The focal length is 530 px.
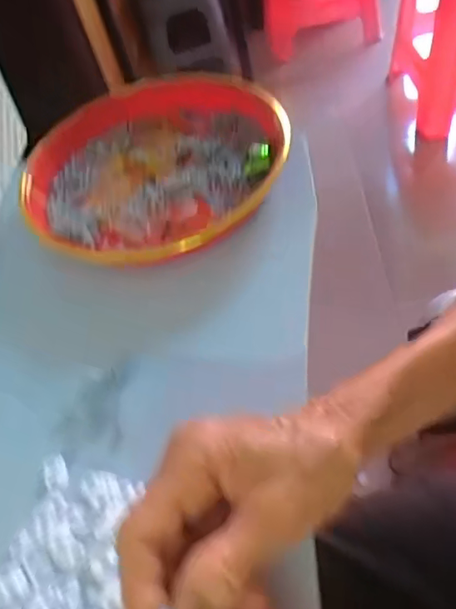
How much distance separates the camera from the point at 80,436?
1.054 ft

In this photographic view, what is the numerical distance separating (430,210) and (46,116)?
1.37 metres

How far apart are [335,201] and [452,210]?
46.6 cm

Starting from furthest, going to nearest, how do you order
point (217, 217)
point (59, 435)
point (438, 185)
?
point (438, 185) → point (217, 217) → point (59, 435)

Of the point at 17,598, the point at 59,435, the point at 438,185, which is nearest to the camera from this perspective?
the point at 17,598

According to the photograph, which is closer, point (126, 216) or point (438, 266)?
point (126, 216)

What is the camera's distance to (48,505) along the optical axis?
295mm

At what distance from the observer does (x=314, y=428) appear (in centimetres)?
23.3

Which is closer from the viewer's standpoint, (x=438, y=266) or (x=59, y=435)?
(x=59, y=435)

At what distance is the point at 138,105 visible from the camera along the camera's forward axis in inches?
20.47

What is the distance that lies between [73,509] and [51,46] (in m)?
1.93

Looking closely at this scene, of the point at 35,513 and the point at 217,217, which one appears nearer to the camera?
the point at 35,513

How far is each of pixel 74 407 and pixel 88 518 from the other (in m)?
0.08

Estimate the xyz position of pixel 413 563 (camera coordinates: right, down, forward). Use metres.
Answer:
(0.149, 0.209, 0.421)

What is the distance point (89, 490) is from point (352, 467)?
0.15m

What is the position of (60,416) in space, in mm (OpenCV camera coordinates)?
(-106, 71, 337)

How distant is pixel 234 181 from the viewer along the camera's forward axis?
0.43 meters

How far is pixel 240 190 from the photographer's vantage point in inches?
16.64

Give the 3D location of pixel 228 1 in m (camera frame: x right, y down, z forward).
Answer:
(0.002, -1.379, 2.428)

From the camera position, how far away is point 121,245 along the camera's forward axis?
0.42m

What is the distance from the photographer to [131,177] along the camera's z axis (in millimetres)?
458

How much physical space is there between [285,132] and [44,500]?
314 millimetres

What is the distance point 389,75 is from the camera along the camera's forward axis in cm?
189.4
